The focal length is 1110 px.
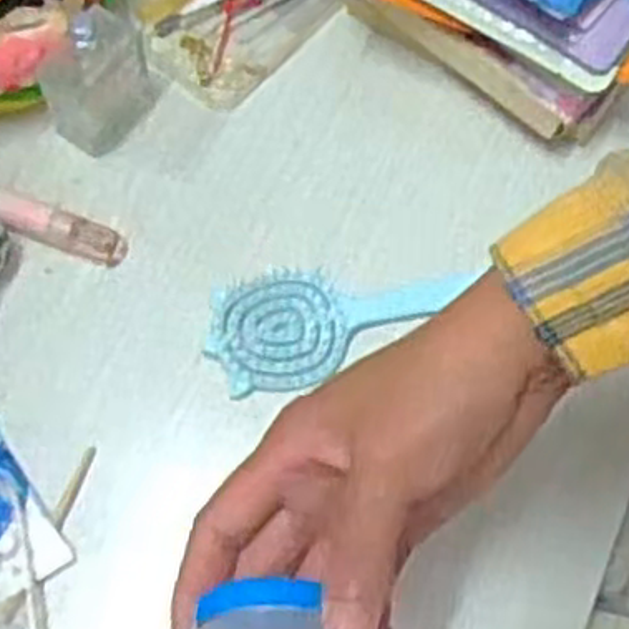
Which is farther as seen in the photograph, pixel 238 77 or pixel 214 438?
pixel 238 77

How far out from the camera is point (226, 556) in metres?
0.383

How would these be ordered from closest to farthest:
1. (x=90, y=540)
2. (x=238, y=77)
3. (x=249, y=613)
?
(x=249, y=613)
(x=90, y=540)
(x=238, y=77)

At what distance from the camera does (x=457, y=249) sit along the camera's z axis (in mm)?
655

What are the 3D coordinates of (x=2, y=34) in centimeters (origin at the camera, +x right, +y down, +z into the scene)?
(-16.4, -14.8, 58.3)

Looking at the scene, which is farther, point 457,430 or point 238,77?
point 238,77

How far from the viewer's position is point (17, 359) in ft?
1.942

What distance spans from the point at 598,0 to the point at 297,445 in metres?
0.321

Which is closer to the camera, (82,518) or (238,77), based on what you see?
(82,518)

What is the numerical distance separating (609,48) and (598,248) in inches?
10.53

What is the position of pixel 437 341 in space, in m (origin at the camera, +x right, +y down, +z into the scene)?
(0.040, 0.009, 0.366)

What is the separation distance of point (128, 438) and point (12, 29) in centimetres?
22.5

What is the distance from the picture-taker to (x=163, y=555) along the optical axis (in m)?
0.561

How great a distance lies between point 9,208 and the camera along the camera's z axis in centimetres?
61.0

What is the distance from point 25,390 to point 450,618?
0.805ft

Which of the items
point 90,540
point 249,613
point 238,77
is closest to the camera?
point 249,613

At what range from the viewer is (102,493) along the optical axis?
1.867 ft

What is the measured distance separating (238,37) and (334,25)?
5.9 centimetres

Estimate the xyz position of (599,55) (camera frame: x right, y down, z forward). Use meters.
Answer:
(0.151, -0.137, 0.578)

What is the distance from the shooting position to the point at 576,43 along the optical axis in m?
0.575

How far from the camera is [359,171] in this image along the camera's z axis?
2.172ft

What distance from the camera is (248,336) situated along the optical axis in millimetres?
590

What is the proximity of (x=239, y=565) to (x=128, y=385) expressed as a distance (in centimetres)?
22.6
